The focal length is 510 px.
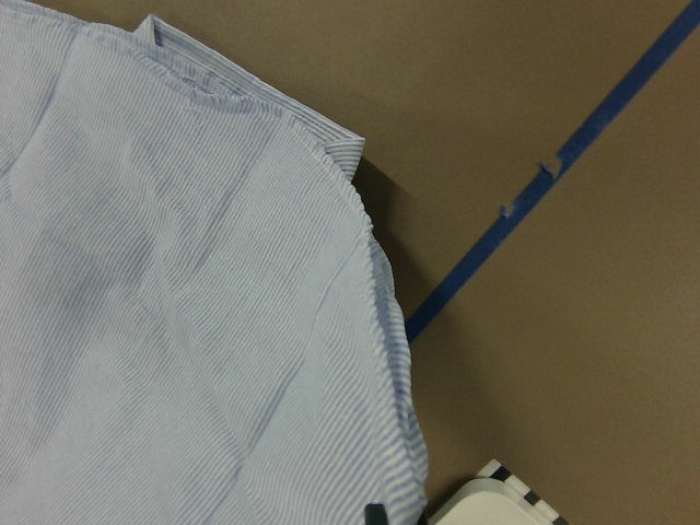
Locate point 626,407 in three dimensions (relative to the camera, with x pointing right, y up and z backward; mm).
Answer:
(143, -76, -262)

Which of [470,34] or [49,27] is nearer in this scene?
[470,34]

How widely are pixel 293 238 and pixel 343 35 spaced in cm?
12.0

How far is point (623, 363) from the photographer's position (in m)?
0.261

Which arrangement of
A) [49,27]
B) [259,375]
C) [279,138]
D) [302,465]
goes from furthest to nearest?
[49,27], [279,138], [259,375], [302,465]

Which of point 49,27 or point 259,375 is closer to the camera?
point 259,375

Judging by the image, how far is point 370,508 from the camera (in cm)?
15.0

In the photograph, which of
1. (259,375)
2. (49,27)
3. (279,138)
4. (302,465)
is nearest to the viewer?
(302,465)

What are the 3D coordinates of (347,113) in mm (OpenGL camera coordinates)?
(-2, 82, -282)

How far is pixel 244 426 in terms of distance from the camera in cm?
24.5

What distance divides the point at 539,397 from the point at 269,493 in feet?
0.490

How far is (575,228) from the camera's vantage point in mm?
260

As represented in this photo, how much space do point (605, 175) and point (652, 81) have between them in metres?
0.049

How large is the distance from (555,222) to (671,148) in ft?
0.210

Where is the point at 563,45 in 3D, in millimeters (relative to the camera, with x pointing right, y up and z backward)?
(107, 109, -255)

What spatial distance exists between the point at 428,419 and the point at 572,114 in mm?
181

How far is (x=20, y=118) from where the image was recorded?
29.7 cm

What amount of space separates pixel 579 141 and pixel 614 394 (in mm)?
132

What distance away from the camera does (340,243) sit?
0.224 metres

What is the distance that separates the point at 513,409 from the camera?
0.903 ft

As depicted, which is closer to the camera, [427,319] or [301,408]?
[301,408]

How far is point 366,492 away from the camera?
16.8 cm

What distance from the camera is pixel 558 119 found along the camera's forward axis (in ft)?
0.848
